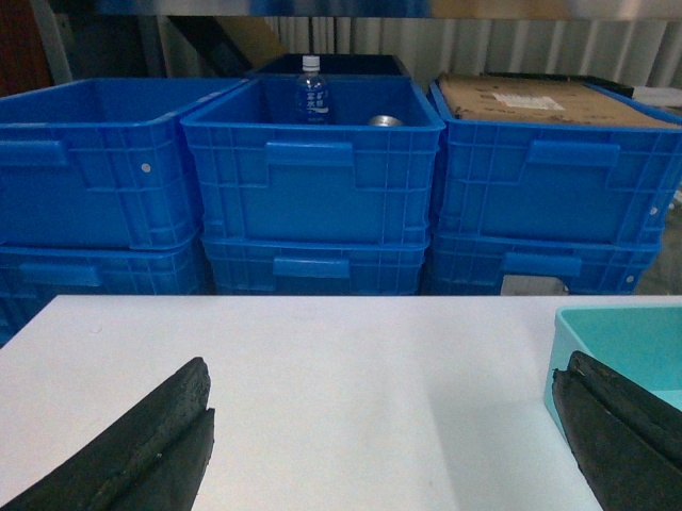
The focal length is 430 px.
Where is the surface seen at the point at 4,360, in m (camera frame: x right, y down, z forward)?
(-0.373, 0.100, 0.462)

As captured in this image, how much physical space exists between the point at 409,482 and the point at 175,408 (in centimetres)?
31.1

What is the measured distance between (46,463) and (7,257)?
337mm

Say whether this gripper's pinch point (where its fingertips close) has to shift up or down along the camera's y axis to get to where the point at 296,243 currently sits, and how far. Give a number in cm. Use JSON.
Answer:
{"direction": "up", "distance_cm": 5.5}

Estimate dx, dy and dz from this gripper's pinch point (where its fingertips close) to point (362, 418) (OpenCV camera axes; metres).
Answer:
(0.001, 0.118, 0.300)

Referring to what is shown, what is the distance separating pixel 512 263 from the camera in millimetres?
608

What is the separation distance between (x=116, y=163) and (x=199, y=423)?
1.604 ft

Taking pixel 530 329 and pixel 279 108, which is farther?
pixel 279 108

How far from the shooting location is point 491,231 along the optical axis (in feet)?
1.988

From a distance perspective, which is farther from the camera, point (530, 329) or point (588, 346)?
point (530, 329)

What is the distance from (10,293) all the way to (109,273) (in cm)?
16.6

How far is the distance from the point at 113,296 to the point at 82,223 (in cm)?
10.0

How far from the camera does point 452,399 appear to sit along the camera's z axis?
1.380 ft

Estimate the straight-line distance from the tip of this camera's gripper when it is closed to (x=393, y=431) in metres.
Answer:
0.316

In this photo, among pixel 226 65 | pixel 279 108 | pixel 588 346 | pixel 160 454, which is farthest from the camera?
pixel 226 65

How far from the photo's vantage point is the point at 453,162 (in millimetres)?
562

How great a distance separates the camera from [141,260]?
21.66 inches

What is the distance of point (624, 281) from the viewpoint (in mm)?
625

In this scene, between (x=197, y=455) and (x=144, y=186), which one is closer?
(x=197, y=455)

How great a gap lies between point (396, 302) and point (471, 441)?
21.2 cm

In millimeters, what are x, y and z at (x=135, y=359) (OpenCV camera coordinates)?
(-234, 100, 466)

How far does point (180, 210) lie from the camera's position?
0.549 meters

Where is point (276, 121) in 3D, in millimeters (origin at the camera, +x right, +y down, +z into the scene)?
(-156, -302, 891)

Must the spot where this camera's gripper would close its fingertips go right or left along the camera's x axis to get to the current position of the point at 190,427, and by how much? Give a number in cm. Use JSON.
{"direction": "left", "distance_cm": 4.2}

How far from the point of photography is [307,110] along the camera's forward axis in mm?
796

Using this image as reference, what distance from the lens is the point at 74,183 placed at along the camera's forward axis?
510mm

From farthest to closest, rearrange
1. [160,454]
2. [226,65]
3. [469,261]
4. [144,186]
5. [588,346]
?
[226,65], [469,261], [144,186], [588,346], [160,454]
